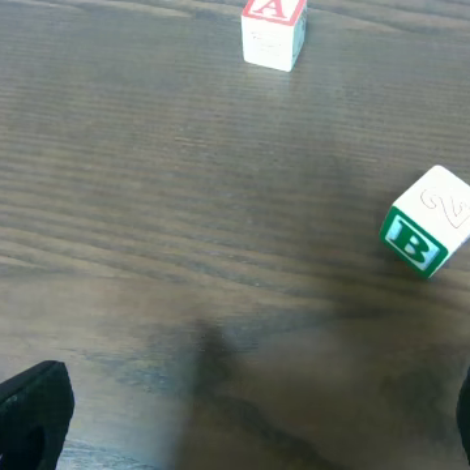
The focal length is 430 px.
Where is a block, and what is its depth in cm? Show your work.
Position in the image: (443, 209)
Endpoints: (398, 254), (465, 184)
Size in the image = sqrt((465 - 398)**2 + (254 - 184)**2) = 97 px
Physical size ~ 4.0 cm
Depth = focal length * physical size / size in the image = 430 * 4.0 / 97 = 17.7 cm
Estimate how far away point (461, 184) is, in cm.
17.7
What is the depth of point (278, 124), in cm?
23.1
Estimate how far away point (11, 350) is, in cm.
17.8
